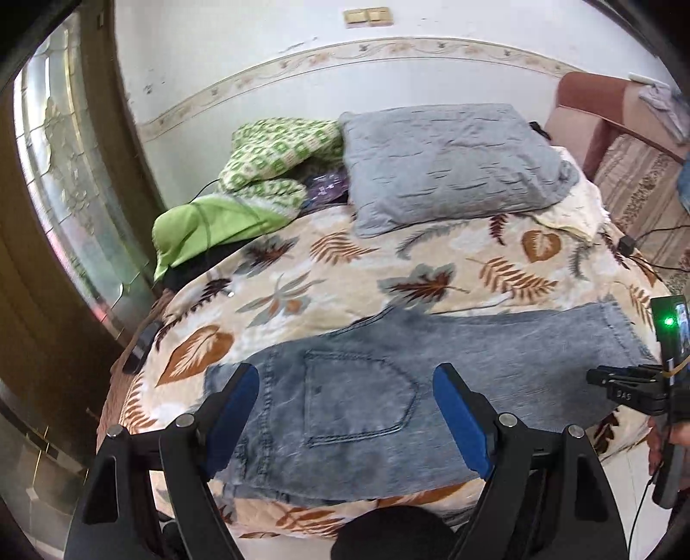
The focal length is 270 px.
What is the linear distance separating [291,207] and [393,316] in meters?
0.451

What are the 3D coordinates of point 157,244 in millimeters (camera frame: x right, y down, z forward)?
(-473, -132, 544)

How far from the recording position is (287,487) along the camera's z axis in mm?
208

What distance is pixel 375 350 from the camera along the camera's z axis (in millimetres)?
333

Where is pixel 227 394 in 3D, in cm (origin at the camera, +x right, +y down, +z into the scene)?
(-4.3, 3.6, 8.6)

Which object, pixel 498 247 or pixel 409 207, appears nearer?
pixel 498 247

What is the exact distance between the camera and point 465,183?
0.538 meters

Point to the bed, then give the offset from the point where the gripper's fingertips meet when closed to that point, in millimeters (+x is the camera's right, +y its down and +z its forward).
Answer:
(345, 276), offset (4, -73, 376)

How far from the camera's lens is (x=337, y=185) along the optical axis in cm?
76.5

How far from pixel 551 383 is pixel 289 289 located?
1.534 ft

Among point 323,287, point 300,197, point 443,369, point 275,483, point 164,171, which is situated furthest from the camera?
point 164,171

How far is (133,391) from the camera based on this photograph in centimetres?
35.5

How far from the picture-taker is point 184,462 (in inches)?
2.02

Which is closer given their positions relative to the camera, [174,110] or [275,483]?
[275,483]

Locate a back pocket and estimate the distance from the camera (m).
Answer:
[358,401], 0.271 m

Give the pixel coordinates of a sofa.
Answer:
[625, 142]

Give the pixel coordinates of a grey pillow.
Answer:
[449, 164]

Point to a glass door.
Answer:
(65,194)

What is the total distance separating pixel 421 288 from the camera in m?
0.444

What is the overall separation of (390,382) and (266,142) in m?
0.695

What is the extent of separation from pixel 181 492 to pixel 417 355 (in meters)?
0.315

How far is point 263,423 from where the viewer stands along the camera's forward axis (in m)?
0.260
